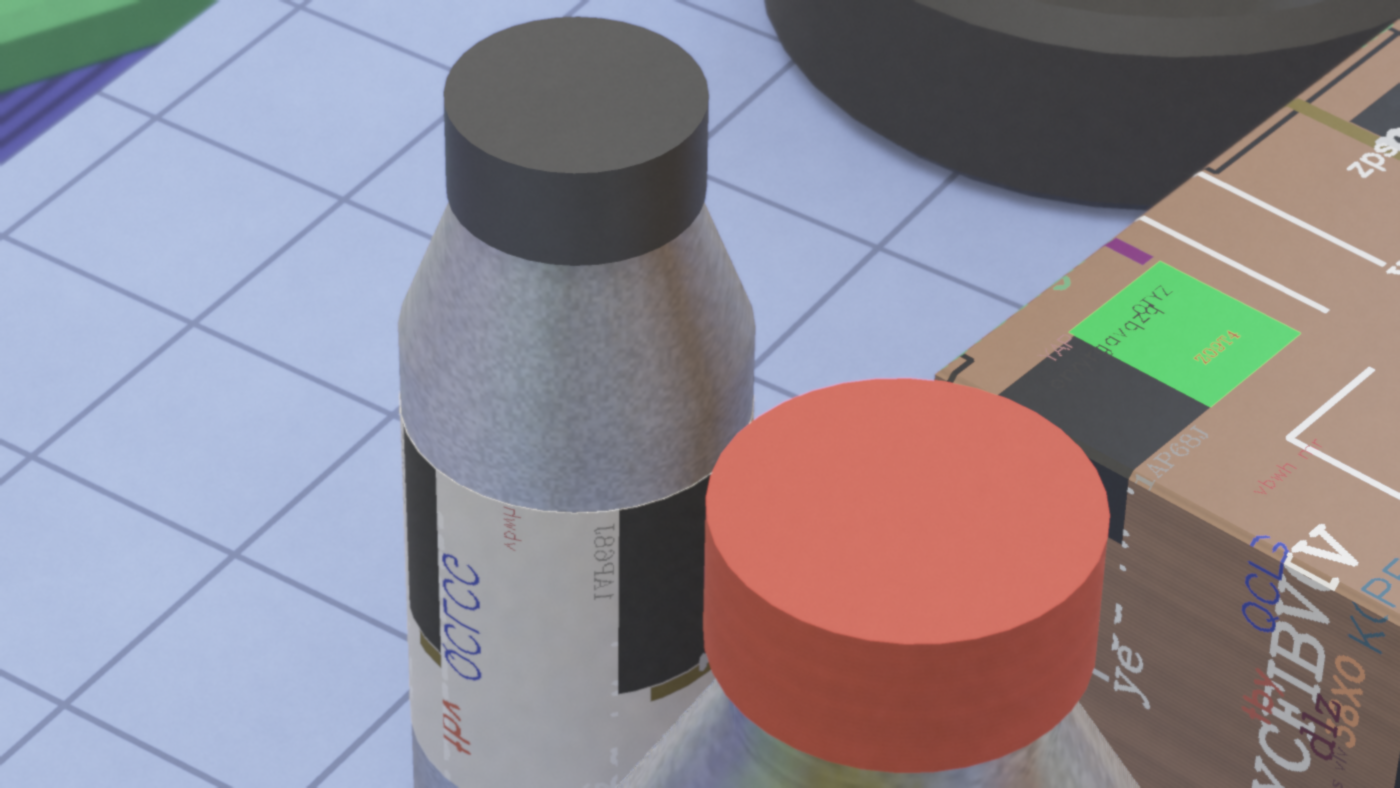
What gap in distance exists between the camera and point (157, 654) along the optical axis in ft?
1.98

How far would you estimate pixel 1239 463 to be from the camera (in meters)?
0.48

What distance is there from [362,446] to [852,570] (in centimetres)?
30.7

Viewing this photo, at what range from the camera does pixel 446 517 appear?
53.6 centimetres

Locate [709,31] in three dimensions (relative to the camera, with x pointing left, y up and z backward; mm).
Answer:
(-1, 57, -714)

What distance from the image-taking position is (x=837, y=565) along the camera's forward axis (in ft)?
1.10

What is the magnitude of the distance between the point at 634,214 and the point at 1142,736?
81 millimetres

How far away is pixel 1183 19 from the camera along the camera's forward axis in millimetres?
658

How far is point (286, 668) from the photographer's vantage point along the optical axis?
0.60 m

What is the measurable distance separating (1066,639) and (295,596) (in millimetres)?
288

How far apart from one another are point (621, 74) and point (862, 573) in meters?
0.19

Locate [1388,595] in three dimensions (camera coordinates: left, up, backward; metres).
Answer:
(-0.071, -0.021, -0.469)

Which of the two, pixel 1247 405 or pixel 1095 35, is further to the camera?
pixel 1095 35

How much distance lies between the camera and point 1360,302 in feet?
1.66

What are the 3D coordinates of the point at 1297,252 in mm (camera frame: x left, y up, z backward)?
(-67, 16, -513)

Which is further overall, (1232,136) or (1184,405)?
(1232,136)

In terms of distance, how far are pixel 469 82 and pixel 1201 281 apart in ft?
0.28

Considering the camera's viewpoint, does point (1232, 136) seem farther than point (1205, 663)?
Yes

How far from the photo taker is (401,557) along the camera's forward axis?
0.62 m

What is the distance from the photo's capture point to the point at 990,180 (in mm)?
678
